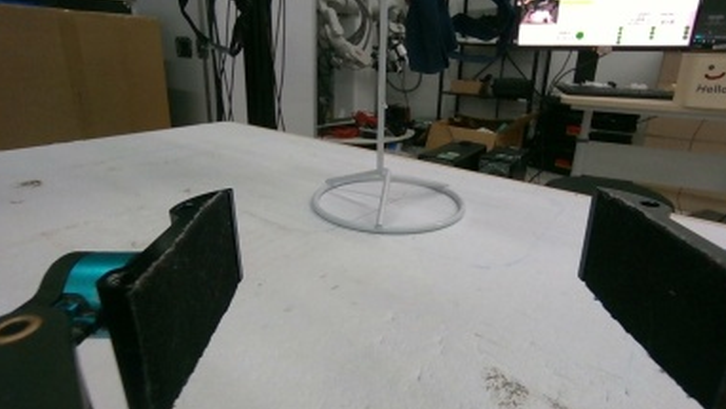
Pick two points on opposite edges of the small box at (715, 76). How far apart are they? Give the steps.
Actual size: about 14.1 cm
Edges: (713, 107), (717, 53)
Size in the image = sqrt((717 - 713)^2 + (107 - 53)^2) = 54 px
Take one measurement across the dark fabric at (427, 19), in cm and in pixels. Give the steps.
Actual size: about 2.7 cm
Edges: (407, 19), (449, 19)
Size in the image = 449 - 407 = 42 px
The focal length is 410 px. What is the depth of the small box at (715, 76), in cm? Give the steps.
Distance = focal length * actual size / size in the image = 410 * 14.1 / 54 = 107.1 cm
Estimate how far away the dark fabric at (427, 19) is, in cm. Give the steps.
Distance = focal length * actual size / size in the image = 410 * 2.7 / 42 = 26.4 cm
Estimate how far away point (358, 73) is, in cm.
327.3
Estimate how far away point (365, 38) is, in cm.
299.0
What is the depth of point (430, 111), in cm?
353.3
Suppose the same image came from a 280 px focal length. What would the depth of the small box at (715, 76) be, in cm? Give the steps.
Distance = focal length * actual size / size in the image = 280 * 14.1 / 54 = 73.1 cm
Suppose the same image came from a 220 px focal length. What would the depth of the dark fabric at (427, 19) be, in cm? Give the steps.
Distance = focal length * actual size / size in the image = 220 * 2.7 / 42 = 14.1 cm
